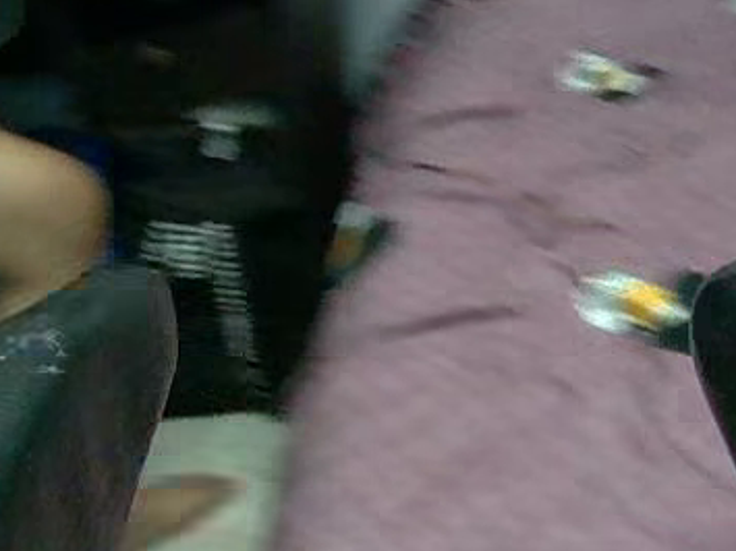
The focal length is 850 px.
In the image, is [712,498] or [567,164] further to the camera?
[567,164]

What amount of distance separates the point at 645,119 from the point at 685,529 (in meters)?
0.586

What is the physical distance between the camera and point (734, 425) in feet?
0.313

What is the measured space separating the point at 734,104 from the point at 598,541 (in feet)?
2.180

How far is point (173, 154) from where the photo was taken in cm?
111.1

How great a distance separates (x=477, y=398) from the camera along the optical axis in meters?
0.620

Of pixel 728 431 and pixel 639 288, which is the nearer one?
pixel 728 431

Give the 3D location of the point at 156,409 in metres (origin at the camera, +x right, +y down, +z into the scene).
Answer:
(-0.025, 0.016, 0.099)

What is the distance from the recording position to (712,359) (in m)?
0.102

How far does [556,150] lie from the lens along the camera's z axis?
2.986 ft

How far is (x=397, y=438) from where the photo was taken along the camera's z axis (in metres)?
0.593

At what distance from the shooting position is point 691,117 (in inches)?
37.67

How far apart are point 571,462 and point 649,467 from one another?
0.050 metres

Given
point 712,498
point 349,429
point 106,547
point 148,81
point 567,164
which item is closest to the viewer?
point 106,547

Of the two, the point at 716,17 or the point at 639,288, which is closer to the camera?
the point at 639,288

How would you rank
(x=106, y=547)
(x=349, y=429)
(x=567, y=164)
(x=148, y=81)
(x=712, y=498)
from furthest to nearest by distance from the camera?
(x=148, y=81) > (x=567, y=164) > (x=349, y=429) > (x=712, y=498) > (x=106, y=547)

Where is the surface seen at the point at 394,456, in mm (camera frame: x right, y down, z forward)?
(18, 124, 580)

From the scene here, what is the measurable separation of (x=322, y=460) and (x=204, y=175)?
60.2cm

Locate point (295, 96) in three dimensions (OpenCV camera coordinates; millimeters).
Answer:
(-93, -228, 1065)

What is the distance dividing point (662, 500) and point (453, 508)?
130 mm

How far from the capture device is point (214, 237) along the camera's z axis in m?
1.088

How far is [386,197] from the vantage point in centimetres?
88.5

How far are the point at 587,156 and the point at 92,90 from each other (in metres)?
0.620
